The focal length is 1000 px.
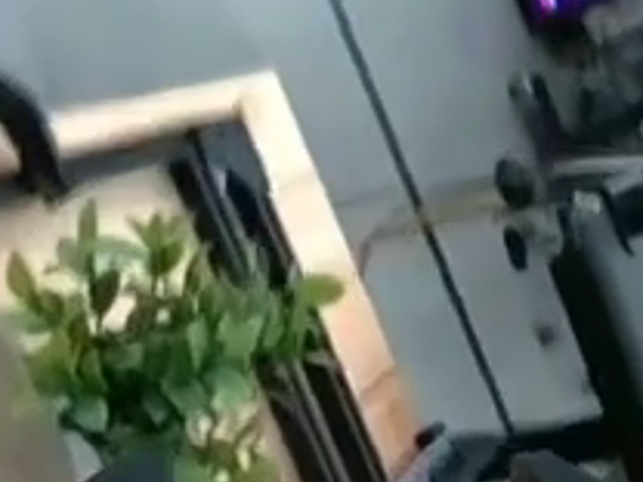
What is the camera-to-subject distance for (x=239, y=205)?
68.7 cm

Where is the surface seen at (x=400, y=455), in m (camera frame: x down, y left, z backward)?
(0.169, -0.061, -0.779)

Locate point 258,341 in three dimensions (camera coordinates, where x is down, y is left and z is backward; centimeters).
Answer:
(4.2, 2.7, -41.0)

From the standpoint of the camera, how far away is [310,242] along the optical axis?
0.756 metres

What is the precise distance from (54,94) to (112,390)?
147.1 cm

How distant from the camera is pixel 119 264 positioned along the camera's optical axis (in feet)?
1.448

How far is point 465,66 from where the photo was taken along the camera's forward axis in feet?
11.565

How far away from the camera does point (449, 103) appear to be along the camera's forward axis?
3.302 metres

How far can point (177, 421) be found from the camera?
0.418 meters

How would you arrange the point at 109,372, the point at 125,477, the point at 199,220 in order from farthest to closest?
the point at 199,220 → the point at 109,372 → the point at 125,477

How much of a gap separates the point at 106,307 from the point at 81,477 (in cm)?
7.8

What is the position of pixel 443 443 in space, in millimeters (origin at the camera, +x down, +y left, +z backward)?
(163, -97, -800)

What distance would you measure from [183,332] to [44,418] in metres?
0.085

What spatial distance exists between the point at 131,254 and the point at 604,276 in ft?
1.857

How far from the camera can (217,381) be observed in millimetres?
401

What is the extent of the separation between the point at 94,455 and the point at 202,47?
1880mm

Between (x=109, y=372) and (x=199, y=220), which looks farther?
(x=199, y=220)

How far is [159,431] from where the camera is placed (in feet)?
1.372

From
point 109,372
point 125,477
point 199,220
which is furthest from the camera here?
point 199,220

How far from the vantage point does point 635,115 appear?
11.749ft

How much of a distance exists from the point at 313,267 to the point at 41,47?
1.229 m

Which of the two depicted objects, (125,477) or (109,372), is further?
(109,372)
